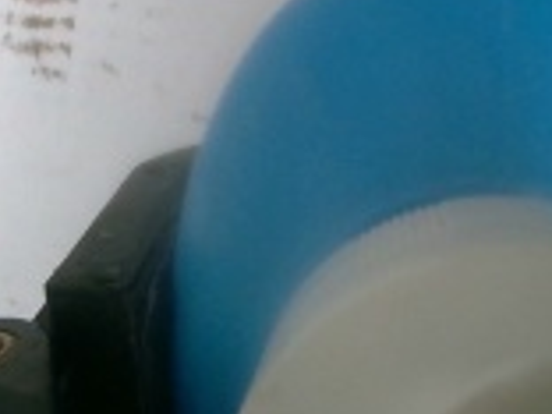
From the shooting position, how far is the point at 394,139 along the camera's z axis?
0.229 ft

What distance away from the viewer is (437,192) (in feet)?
0.218

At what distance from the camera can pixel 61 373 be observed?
7.8 centimetres

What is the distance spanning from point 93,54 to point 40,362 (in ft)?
0.946

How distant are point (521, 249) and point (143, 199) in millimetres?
52

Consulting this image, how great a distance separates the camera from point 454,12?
75mm

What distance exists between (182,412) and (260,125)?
3.1 centimetres

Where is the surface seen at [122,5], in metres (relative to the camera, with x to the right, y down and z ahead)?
(-0.066, -0.088, 0.336)

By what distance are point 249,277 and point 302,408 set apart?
0.022 meters

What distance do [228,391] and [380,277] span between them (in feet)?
0.089

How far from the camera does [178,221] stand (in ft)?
0.290

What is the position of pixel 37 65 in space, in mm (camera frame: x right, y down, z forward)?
(-104, -63, 346)

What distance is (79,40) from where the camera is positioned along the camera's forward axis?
34.2cm

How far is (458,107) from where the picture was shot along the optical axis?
0.228 feet

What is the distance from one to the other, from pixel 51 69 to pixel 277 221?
29.7cm

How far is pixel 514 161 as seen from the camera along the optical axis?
6.7cm

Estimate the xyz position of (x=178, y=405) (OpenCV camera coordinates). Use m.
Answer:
(-0.010, 0.021, 0.084)

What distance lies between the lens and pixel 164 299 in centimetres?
8.4
